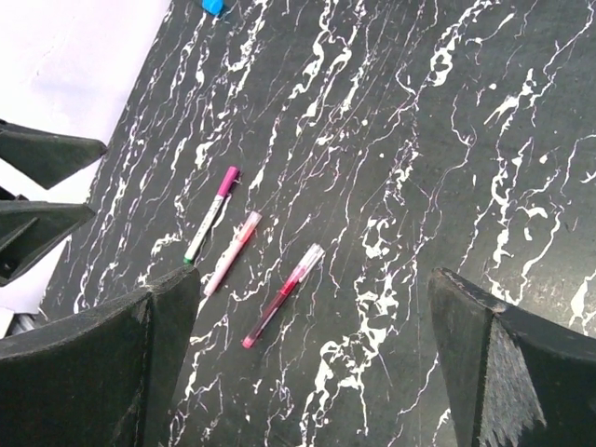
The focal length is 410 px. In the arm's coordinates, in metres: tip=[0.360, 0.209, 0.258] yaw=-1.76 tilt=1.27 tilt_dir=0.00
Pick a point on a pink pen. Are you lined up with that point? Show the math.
Pink pen: pixel (314, 253)
Going straight down, the gripper lands at: (466, 327)
Error right in the image ≈ -0.149 m
Error up in the image ≈ 0.086 m
Image right, in the arm's axes = (cos(yaw), sin(yaw)) = (cos(-1.76), sin(-1.76)) = (-0.188, -0.982)
Image up, in the arm's axes = (-sin(yaw), cos(yaw)) = (0.982, -0.188)
Move = error right · image right + error up · image up = -0.149 · (-0.188, -0.982) + 0.086 · (0.982, -0.188) = (0.112, 0.130) m
New position = tip + move = (0.360, 0.209) + (0.112, 0.130) = (0.472, 0.339) m
Distance to move = √(0.112² + 0.130²) = 0.172 m
Lined up (within 0.02 m)? 0.172 ≥ 0.02, so no
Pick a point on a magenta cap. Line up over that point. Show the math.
Magenta cap: pixel (232, 172)
Going straight down, the gripper lands at: (466, 327)
Error right in the image ≈ -0.270 m
Error up in the image ≈ 0.211 m
Image right, in the arm's axes = (cos(yaw), sin(yaw)) = (cos(-1.76), sin(-1.76)) = (-0.188, -0.982)
Image up, in the arm's axes = (-sin(yaw), cos(yaw)) = (0.982, -0.188)
Move = error right · image right + error up · image up = -0.270 · (-0.188, -0.982) + 0.211 · (0.982, -0.188) = (0.258, 0.225) m
New position = tip + move = (0.360, 0.209) + (0.258, 0.225) = (0.618, 0.434) m
Distance to move = √(0.258² + 0.225²) = 0.342 m
Lined up before moving (within 0.02 m)? 0.342 ≥ 0.02, so no
